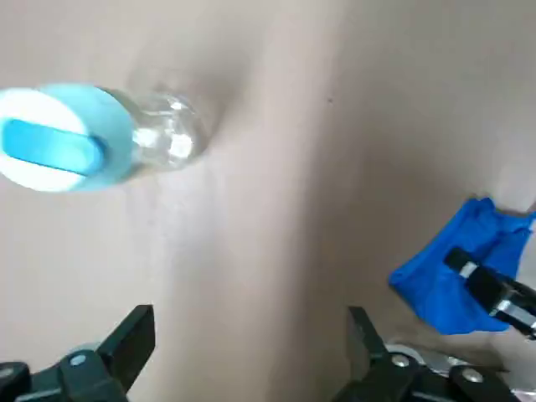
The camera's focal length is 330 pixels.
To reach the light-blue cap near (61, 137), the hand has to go left.
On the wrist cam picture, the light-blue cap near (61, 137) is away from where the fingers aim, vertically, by 3 in up.
